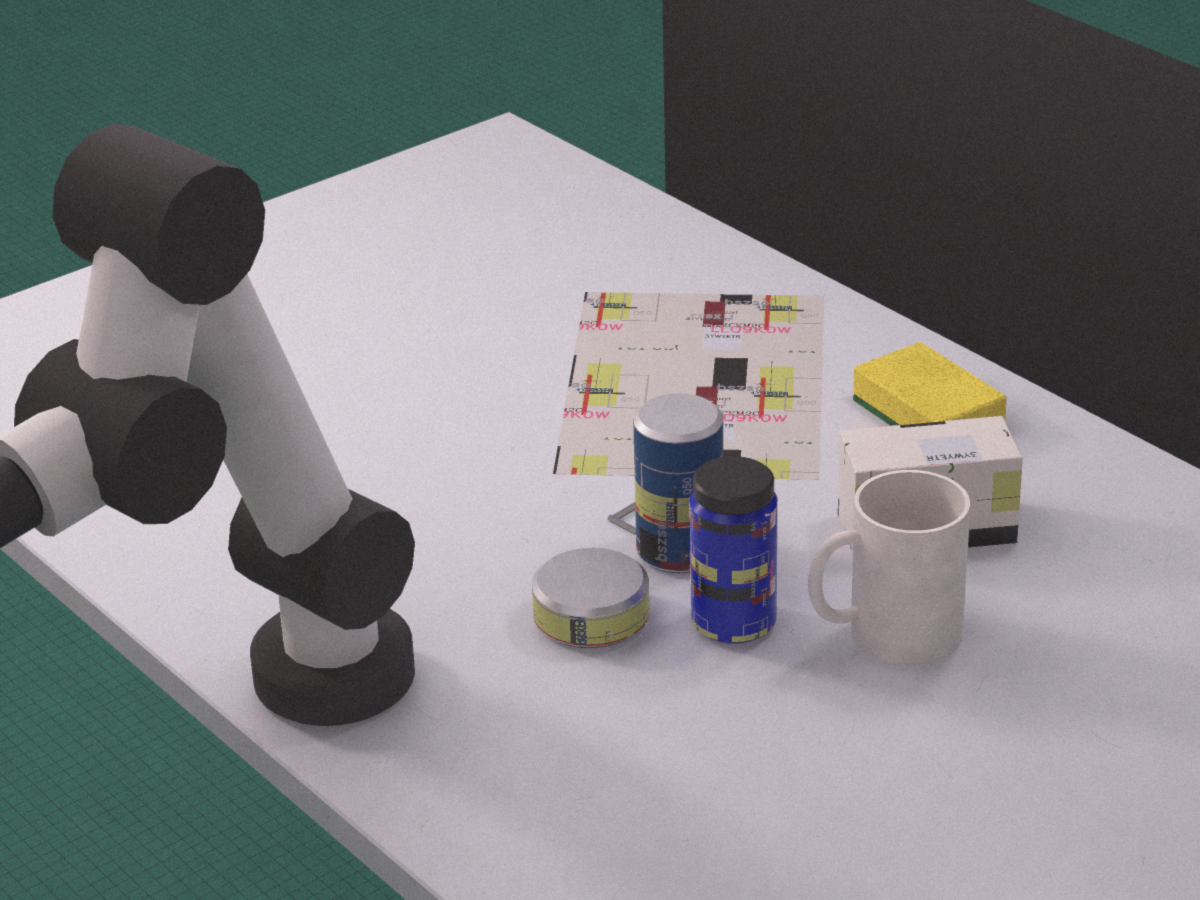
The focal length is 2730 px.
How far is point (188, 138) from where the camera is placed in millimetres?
4536

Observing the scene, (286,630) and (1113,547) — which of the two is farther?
(1113,547)

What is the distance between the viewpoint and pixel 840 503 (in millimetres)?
2086

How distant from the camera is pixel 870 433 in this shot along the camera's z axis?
2056mm

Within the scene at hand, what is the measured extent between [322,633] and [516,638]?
163 mm

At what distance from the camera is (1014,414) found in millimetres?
2220

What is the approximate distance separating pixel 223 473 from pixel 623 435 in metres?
0.322

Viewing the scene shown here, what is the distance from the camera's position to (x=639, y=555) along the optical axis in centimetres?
205.4

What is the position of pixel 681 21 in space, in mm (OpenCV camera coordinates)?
(84, -440, 2810)

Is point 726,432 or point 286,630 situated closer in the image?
point 286,630

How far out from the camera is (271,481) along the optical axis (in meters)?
1.784

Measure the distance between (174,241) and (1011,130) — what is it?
3.571 feet

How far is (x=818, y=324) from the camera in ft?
7.721

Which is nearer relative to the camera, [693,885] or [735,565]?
[693,885]

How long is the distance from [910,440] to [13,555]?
69.9cm

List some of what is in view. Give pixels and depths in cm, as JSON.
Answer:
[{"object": "sponge", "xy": [923, 389], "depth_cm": 219.4}]

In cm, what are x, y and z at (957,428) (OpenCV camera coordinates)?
(26.9, -1.6, 205.9)

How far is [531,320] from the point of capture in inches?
93.44
